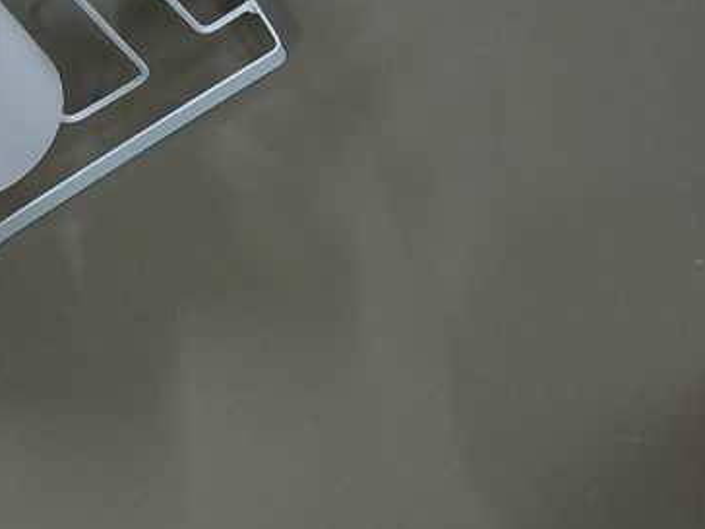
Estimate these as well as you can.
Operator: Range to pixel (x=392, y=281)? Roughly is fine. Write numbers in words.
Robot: three hundred ninety millimetres
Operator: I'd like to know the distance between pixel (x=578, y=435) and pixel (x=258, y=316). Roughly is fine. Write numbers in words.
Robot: one hundred forty-five millimetres
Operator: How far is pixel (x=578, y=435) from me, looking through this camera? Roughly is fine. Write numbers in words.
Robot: three hundred seventy millimetres
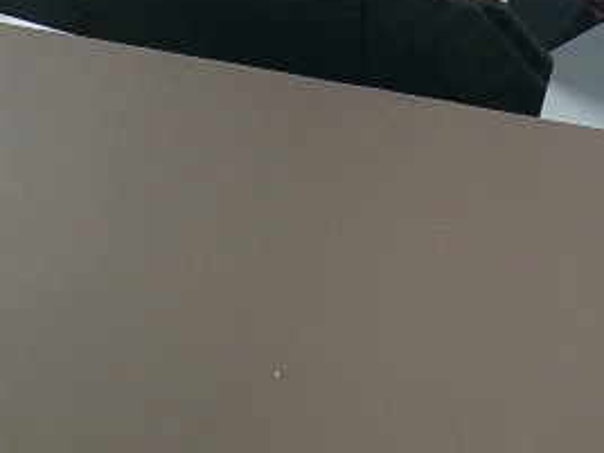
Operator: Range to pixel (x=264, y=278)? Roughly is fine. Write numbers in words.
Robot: five hundred twenty-one millimetres
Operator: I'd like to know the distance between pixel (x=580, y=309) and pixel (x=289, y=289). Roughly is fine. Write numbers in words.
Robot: one hundred forty-three millimetres
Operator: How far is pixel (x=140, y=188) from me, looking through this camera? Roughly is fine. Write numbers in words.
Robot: five hundred fifty millimetres
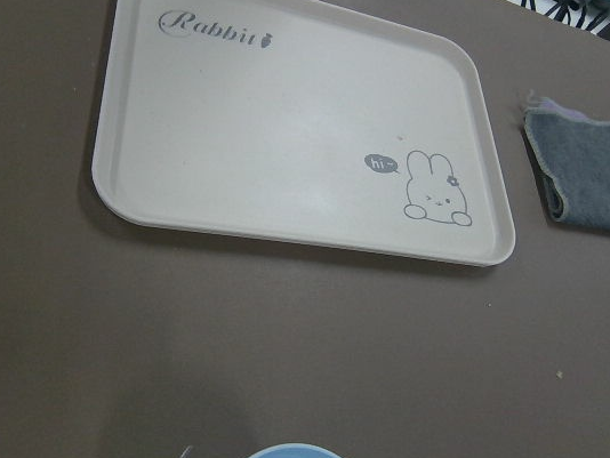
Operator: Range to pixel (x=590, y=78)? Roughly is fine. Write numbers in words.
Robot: five hundred seventy-one millimetres
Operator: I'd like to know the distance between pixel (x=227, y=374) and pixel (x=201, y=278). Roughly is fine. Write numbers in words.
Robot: fifty-eight millimetres
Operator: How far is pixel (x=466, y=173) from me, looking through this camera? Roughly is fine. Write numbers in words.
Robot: four hundred thirty-eight millimetres
